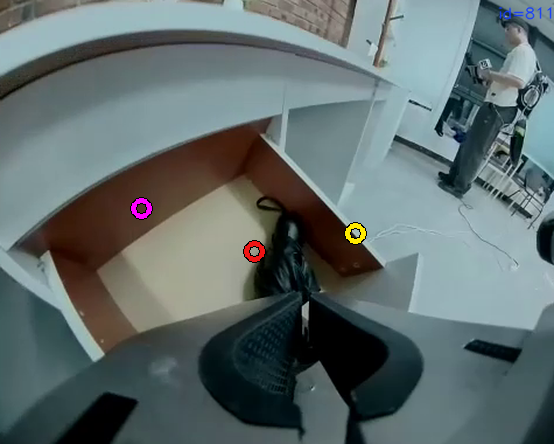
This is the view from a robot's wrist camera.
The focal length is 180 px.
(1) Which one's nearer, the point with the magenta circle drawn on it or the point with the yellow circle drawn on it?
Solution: The point with the magenta circle drawn on it, by the look of it.
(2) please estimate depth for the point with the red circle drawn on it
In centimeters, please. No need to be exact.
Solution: That's 27 centimeters.
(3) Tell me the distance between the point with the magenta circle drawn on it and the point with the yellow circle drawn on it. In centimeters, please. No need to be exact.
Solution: About 27 centimeters apart.
